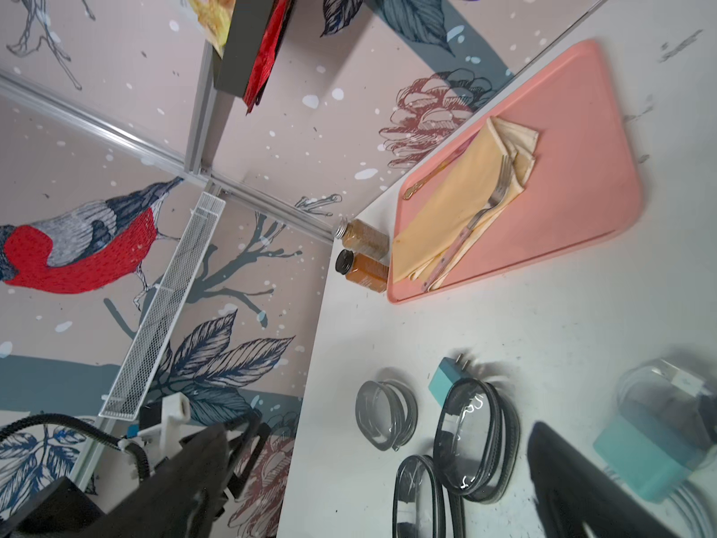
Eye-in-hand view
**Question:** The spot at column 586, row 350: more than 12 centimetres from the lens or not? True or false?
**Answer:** true

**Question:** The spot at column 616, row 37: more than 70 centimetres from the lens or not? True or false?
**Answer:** false

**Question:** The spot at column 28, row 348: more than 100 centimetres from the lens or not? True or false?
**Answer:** false

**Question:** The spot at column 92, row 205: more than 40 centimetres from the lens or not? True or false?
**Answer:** true

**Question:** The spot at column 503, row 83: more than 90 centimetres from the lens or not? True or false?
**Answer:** false

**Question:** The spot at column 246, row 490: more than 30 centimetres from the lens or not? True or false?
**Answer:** true

